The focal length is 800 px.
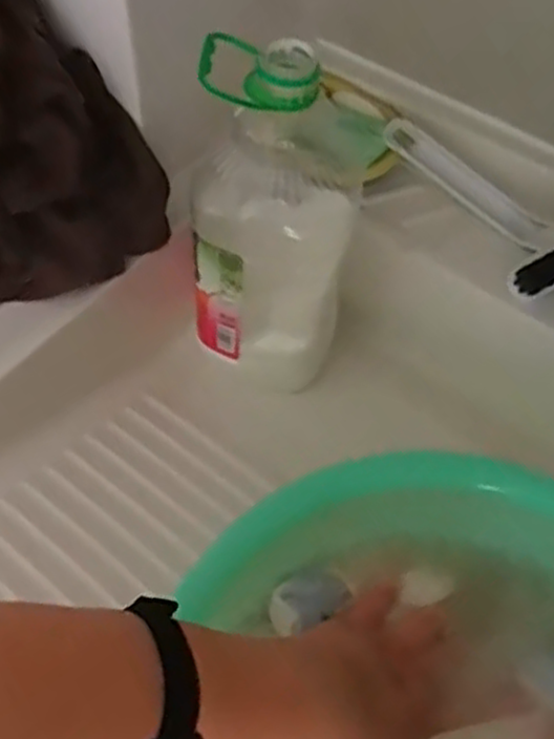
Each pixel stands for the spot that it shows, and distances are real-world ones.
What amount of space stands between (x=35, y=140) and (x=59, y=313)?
0.13 m

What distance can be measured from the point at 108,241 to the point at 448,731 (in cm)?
41.3

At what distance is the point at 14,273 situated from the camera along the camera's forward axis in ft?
1.89

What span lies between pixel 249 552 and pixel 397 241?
29.5 centimetres

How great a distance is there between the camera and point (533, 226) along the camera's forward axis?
0.64 metres

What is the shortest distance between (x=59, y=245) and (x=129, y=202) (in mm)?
65

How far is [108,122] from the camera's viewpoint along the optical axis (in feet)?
1.92

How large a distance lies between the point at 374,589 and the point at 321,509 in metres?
0.07

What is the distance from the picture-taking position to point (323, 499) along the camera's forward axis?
52.4cm

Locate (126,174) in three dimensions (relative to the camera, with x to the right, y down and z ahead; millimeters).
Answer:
(-115, -148, 601)

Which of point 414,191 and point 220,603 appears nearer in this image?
point 220,603

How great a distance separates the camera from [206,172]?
1.812 ft

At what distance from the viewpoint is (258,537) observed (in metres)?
0.51

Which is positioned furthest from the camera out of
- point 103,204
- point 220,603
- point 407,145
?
point 407,145

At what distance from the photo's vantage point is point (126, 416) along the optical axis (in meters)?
0.66

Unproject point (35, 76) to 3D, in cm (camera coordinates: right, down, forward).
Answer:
(-16.8, -20.4, 54.7)

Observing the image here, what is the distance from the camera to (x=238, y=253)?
1.887ft

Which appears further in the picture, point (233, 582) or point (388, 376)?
point (388, 376)

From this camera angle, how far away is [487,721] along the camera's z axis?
1.671 ft

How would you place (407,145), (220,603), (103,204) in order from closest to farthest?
(220,603), (103,204), (407,145)

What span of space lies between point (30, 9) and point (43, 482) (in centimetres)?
34.0

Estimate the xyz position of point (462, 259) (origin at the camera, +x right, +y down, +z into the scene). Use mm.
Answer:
(151, -90, 653)

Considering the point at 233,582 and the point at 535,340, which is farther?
the point at 535,340
